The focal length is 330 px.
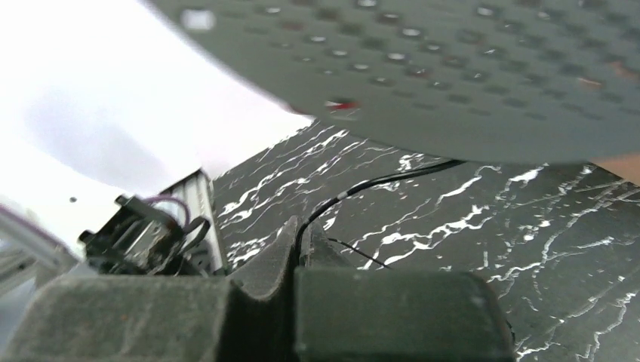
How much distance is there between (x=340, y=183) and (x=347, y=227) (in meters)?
0.089

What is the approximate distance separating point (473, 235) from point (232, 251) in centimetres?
30.3

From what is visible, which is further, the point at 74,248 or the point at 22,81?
the point at 22,81

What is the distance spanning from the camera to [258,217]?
19.11 inches

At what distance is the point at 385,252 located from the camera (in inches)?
13.90

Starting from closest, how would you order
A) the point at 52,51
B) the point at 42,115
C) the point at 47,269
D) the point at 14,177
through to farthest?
the point at 14,177, the point at 52,51, the point at 42,115, the point at 47,269

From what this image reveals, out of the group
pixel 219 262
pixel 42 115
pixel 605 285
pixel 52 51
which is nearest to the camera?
pixel 605 285

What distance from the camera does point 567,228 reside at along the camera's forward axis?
0.968ft

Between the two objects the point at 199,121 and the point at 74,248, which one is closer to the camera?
the point at 74,248

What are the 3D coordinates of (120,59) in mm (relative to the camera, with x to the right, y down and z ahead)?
(-324, -203, 525)

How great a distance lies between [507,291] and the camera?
275 millimetres

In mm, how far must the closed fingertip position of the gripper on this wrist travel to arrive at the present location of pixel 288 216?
315

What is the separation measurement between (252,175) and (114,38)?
0.998ft

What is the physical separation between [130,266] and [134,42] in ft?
1.292

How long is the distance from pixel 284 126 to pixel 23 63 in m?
0.419

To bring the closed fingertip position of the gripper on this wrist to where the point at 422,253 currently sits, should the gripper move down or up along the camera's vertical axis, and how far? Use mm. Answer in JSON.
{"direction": "down", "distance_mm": 53}

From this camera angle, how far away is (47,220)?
0.300m

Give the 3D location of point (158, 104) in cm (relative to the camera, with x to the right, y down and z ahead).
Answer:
(-28.8, -14.2, 57.7)

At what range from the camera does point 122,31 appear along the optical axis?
0.509 metres

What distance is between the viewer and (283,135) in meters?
0.656

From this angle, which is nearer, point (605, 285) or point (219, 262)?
point (605, 285)

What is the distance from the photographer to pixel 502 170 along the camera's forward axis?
1.225 feet

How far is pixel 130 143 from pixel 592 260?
2.201 feet

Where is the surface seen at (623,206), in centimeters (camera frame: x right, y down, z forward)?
(27.2, 2.0, 29.1)

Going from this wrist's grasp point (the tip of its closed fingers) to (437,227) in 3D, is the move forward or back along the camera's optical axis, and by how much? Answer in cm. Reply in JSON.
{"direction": "forward", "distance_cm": 20.1}

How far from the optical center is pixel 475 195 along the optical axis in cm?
36.3

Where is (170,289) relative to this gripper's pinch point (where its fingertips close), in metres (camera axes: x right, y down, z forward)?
(-0.007, -0.007, -0.117)
